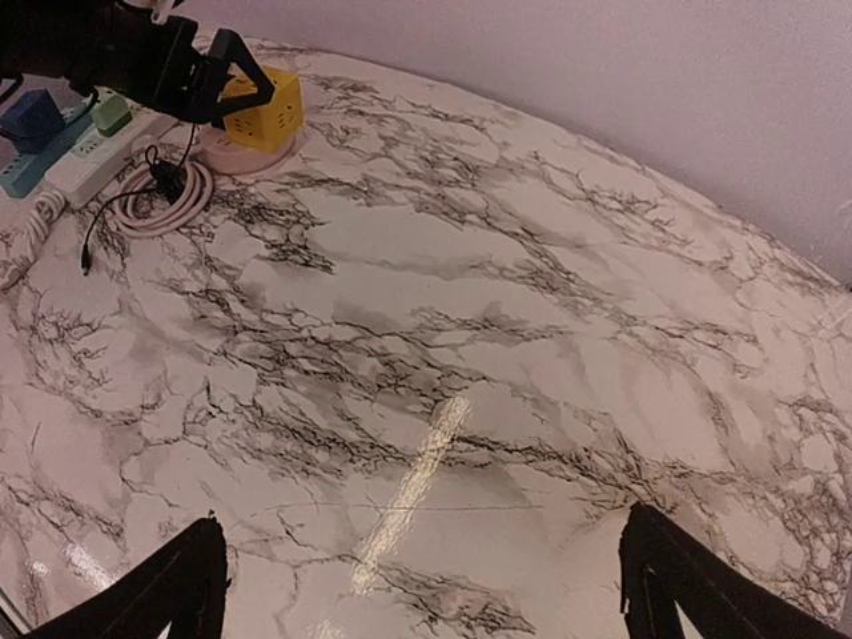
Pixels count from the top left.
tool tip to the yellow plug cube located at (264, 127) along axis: 0.36 m
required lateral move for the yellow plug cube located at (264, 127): left
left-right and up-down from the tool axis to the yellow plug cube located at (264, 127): left: 0.14 m, up: 0.08 m
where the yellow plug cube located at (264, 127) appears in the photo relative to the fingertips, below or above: above
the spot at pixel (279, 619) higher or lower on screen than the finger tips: lower
